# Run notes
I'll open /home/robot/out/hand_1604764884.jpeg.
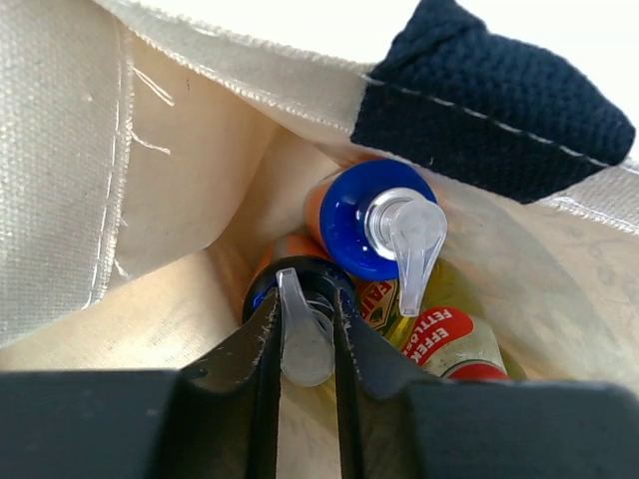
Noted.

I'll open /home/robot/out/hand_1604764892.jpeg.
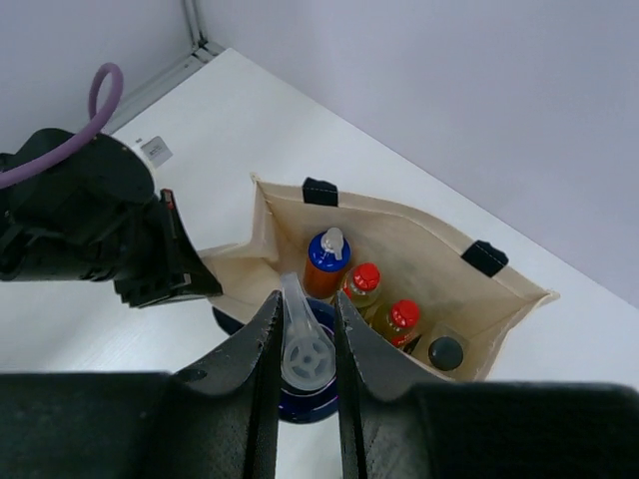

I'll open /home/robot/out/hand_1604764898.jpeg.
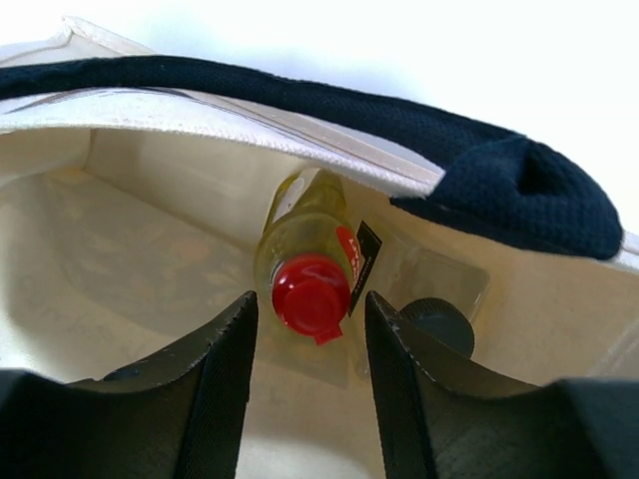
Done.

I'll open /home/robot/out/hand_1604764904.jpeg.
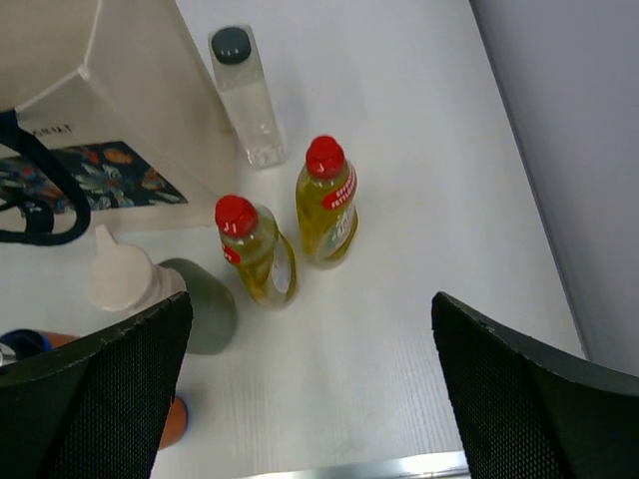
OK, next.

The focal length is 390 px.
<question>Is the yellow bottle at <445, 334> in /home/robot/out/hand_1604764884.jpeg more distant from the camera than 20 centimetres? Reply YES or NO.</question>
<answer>NO</answer>
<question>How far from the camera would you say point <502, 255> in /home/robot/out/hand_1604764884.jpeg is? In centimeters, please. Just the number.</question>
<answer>19.4</answer>
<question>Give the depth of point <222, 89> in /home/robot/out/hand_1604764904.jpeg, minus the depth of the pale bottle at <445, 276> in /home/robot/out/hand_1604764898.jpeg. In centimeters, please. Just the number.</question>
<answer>18.2</answer>
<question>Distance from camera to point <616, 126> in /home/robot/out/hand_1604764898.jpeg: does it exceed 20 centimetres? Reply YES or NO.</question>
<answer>YES</answer>
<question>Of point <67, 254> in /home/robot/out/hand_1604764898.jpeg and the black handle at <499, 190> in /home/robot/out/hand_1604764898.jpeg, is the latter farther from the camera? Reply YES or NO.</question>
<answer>NO</answer>
